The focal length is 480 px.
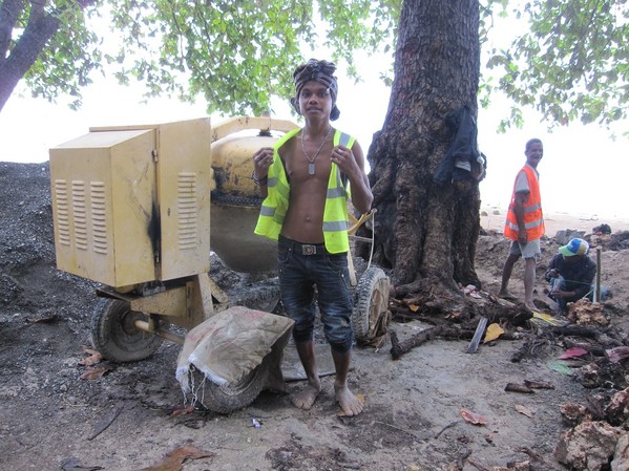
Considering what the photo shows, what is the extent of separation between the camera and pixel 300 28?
8547 millimetres

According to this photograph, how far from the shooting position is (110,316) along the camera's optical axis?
3.48 m

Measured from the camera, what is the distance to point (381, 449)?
256cm

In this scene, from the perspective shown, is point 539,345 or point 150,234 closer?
point 150,234

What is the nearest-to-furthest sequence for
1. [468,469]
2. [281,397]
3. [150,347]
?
[468,469] → [281,397] → [150,347]

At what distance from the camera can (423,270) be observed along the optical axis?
5.50 meters

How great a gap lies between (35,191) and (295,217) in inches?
187

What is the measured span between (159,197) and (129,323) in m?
1.41

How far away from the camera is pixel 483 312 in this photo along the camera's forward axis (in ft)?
15.1

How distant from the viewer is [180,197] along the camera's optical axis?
9.10ft

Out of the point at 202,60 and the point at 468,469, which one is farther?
the point at 202,60

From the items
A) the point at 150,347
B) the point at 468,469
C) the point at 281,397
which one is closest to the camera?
the point at 468,469

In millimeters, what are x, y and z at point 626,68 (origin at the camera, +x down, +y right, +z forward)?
(-2829, 5284, 8072)

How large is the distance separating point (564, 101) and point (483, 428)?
26.6ft

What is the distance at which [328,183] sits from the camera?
9.15ft

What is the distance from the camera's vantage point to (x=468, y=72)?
547 centimetres

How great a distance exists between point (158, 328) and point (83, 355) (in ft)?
3.21

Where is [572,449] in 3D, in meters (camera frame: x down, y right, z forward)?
(1.07, 1.29, 2.38)

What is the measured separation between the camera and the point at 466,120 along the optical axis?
524cm

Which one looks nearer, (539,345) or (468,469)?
(468,469)

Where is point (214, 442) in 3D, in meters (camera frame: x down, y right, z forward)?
(1.09, -0.53, 2.51)

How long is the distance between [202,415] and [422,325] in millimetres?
2466

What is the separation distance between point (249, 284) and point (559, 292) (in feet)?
13.5
